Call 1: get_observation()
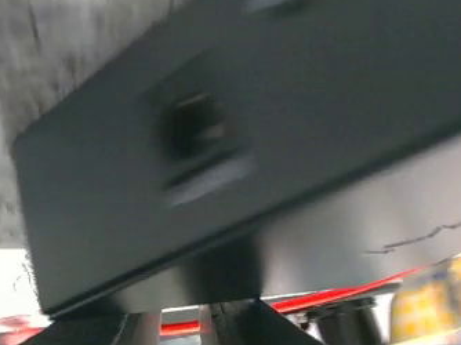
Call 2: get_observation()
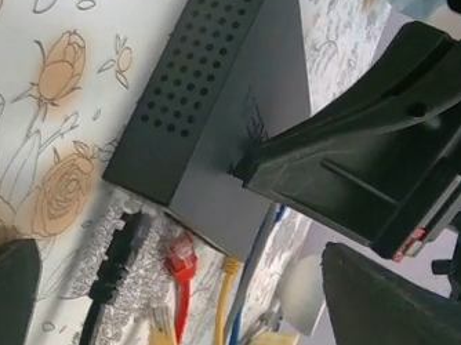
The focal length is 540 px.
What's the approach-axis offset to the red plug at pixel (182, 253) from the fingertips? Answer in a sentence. The red plug at pixel (182, 253) is 0.055 metres ahead.
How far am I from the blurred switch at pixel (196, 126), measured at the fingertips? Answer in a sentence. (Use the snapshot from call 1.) The fingertips are 0.093 metres from the blurred switch at pixel (196, 126).
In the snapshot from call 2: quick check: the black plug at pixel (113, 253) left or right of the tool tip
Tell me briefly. Left, that's it.
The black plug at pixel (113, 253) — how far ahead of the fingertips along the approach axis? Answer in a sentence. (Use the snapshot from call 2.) The black plug at pixel (113, 253) is 0.016 metres ahead.
